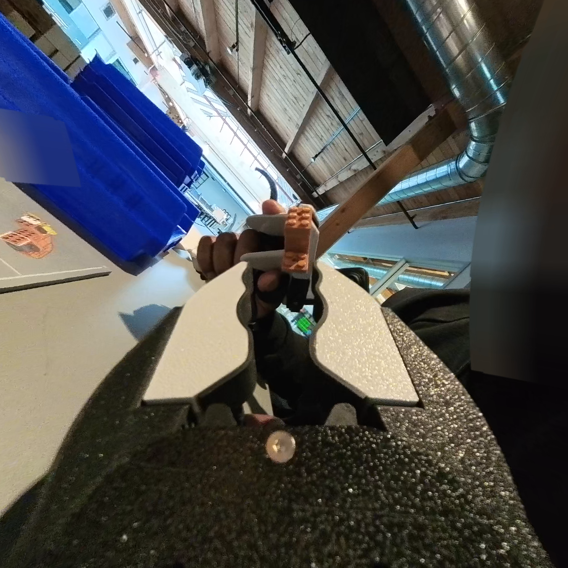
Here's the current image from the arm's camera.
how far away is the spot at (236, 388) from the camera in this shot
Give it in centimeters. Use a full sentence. The range from the camera to the spot at (236, 388) is 7.0 centimeters.
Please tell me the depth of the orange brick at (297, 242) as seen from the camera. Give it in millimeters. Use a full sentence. In this image, the depth of the orange brick at (297, 242) is roughly 148 millimeters.
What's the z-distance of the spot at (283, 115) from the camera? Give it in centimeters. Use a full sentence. Relative to the camera, the spot at (283, 115) sits at a depth of 499.1 centimeters.
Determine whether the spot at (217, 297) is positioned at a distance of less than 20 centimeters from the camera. yes
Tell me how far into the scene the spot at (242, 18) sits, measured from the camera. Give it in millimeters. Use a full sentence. From where the picture was taken, the spot at (242, 18) is about 3852 millimeters away.
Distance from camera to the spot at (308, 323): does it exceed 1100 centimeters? no
